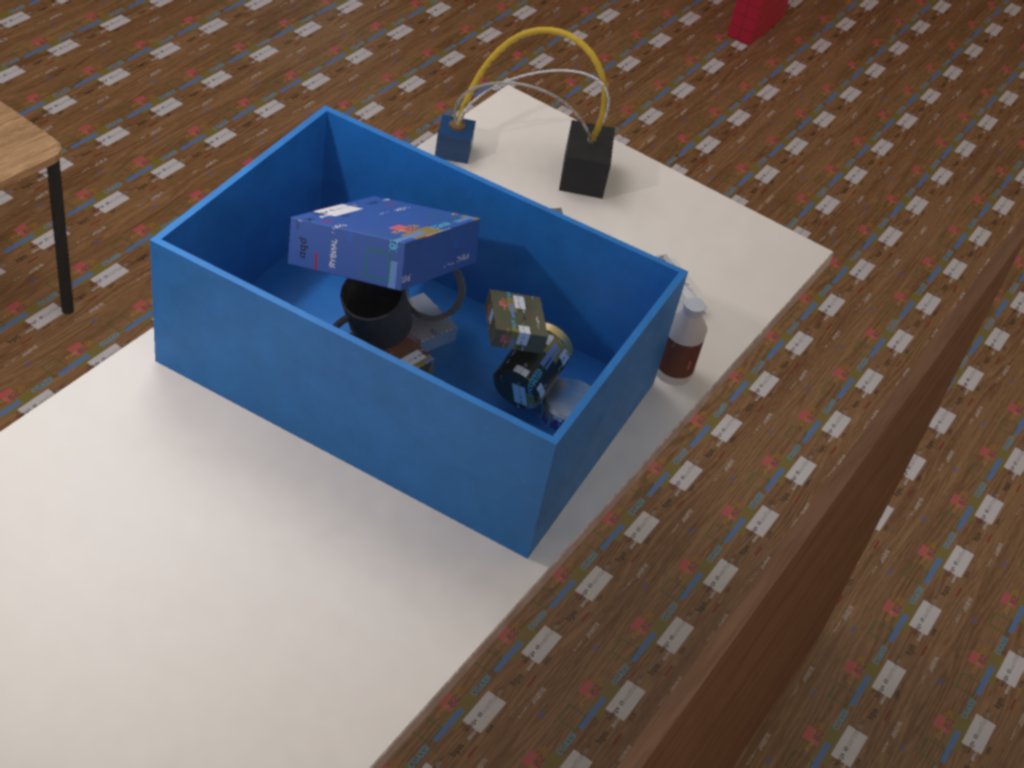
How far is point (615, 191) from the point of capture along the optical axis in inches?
94.98

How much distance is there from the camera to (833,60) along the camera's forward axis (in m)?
4.576

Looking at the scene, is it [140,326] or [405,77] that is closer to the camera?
[140,326]

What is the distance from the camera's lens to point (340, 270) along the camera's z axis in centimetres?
183.4

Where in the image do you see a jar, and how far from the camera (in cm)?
(533, 370), 193.2 cm

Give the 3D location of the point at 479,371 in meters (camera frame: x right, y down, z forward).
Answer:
(-0.047, -0.018, 2.047)

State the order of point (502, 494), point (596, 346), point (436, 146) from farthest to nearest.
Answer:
point (436, 146) → point (596, 346) → point (502, 494)

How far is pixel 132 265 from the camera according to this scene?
133.52 inches

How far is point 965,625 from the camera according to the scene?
9.785 ft

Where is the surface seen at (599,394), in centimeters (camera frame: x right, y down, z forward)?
(11.0, 1.3, 176.3)

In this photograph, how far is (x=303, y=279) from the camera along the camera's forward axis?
2.131 meters

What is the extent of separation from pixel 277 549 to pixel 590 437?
42.6 centimetres

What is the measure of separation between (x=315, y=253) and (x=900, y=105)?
307.3 cm

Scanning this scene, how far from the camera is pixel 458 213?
6.780ft

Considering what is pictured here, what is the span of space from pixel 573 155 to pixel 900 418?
2.461 feet

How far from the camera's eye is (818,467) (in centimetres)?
325.1

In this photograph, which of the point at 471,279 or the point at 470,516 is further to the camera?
the point at 471,279

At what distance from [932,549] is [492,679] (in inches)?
42.26
